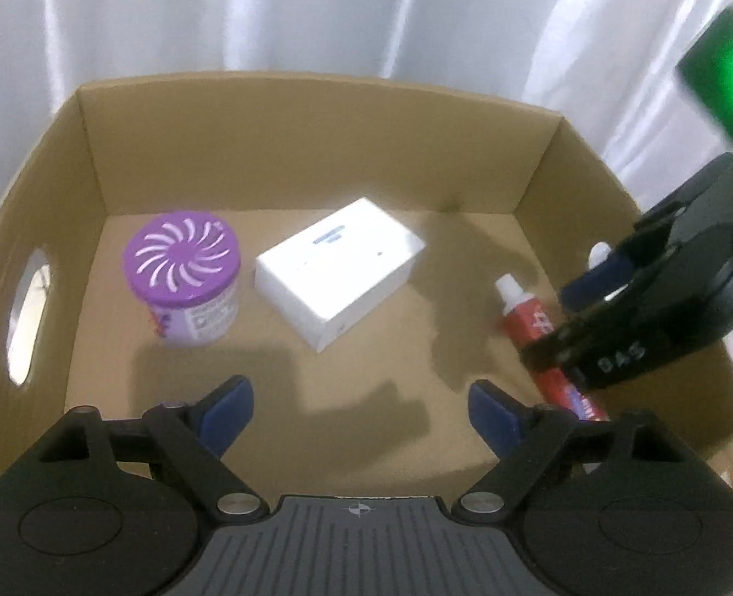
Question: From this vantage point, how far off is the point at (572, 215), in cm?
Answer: 29.9 centimeters

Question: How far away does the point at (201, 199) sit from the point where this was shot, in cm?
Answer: 29.5 centimeters

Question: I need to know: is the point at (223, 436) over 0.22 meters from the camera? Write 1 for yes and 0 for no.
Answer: 0

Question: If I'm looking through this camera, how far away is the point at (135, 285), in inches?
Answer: 7.4 inches

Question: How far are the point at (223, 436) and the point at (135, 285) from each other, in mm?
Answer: 119 millimeters

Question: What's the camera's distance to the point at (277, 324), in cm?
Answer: 25.3 centimeters

